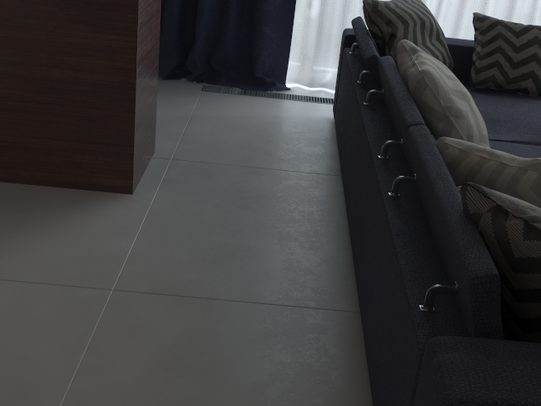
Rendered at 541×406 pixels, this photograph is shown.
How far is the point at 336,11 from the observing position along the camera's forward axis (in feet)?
13.8

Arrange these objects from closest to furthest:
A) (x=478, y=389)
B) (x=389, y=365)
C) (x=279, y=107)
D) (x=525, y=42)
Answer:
(x=478, y=389) → (x=389, y=365) → (x=525, y=42) → (x=279, y=107)

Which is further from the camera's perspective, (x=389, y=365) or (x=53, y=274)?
(x=53, y=274)

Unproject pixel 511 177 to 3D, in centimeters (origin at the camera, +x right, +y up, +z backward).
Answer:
(60, 6, -177)

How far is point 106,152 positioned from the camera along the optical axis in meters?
2.78

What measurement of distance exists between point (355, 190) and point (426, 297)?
1123 millimetres

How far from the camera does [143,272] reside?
2354 millimetres

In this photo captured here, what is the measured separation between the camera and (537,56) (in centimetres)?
347

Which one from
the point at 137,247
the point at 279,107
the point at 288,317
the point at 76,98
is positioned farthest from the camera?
the point at 279,107

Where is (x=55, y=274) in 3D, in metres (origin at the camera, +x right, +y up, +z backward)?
(-0.66, -0.22, -2.30)

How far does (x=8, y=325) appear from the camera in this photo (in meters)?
2.05

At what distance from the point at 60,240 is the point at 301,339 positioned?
92 cm

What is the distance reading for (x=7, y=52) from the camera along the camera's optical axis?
263cm

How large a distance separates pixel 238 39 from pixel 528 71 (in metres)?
1.69

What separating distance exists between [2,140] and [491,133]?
1.95 meters

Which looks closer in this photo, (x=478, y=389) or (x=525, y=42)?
(x=478, y=389)

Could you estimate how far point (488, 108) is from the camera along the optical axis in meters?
3.18

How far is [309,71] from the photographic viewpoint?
171 inches

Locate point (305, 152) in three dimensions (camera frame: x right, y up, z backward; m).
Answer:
(0.17, 0.24, -3.43)

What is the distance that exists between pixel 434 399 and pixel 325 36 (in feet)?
10.9

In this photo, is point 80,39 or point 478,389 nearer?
point 478,389

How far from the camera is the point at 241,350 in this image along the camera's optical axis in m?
2.04

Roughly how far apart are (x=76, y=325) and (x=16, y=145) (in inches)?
38.9
